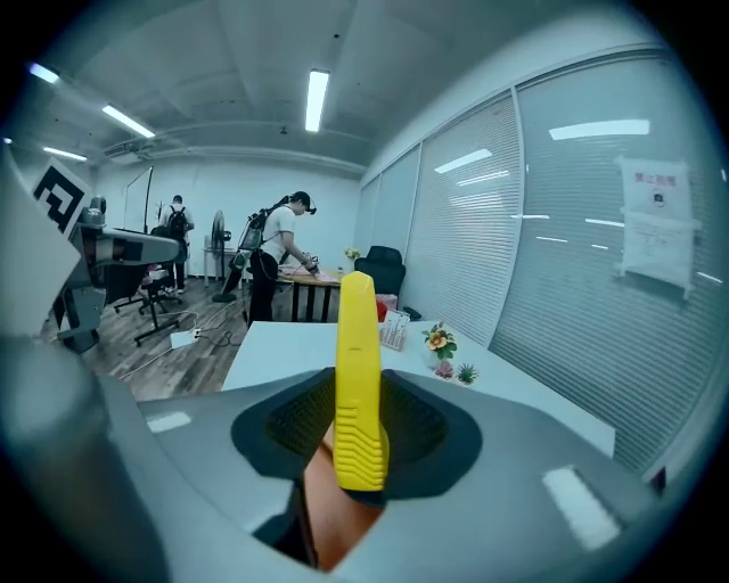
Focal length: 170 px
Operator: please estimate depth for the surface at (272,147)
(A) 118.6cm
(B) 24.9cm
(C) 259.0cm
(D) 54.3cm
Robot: C
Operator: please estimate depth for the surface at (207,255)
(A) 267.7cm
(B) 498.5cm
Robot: A
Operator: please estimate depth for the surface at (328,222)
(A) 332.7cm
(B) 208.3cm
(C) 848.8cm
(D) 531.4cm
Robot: A
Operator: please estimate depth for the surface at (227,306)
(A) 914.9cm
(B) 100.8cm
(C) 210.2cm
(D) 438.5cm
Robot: C
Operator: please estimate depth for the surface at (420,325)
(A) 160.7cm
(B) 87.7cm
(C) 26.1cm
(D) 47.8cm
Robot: B
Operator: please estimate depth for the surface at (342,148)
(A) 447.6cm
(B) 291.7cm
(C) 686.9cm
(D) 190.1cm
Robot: B
